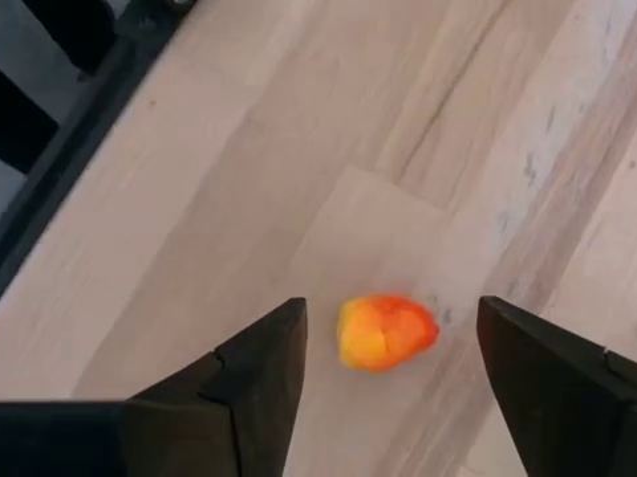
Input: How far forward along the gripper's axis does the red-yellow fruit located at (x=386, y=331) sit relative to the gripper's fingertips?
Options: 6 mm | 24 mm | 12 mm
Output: 24 mm
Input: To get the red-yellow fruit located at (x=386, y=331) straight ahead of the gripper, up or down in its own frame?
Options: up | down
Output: down
